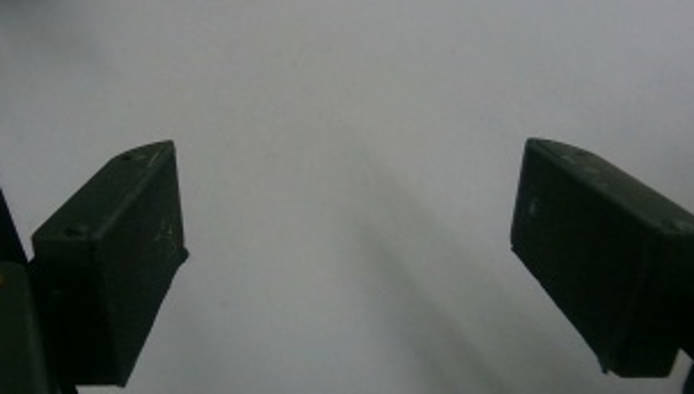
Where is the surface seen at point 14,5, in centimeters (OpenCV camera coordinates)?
(-20.1, -11.6, 28.4)

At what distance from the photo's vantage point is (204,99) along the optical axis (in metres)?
0.22

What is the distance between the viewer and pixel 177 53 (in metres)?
0.24

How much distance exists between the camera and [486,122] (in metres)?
0.19

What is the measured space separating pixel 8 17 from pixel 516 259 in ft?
1.01

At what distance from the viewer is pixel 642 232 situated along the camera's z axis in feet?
0.25

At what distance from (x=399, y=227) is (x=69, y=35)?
8.43 inches

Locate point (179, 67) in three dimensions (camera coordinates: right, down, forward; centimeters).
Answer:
(-8.0, -6.2, 23.2)

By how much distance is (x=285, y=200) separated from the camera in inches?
7.35

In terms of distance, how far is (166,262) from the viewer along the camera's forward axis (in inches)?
3.59

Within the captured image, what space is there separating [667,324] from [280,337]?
0.11m

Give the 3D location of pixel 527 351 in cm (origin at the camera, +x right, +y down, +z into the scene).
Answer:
(5.2, 4.5, 14.8)

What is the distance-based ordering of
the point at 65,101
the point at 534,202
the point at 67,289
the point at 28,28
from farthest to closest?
1. the point at 28,28
2. the point at 65,101
3. the point at 534,202
4. the point at 67,289

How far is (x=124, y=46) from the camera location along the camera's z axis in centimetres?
24.7

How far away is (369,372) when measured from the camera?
0.502ft

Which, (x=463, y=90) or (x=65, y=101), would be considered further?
(x=65, y=101)

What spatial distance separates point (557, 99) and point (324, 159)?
8.9 cm

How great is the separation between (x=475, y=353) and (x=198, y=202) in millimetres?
114

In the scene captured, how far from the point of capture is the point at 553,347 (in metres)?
0.15

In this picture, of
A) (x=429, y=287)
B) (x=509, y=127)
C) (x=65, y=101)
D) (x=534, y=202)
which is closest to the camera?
(x=534, y=202)

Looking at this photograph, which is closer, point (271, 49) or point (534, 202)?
point (534, 202)

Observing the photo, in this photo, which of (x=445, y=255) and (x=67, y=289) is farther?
(x=445, y=255)

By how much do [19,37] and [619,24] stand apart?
11.85 inches
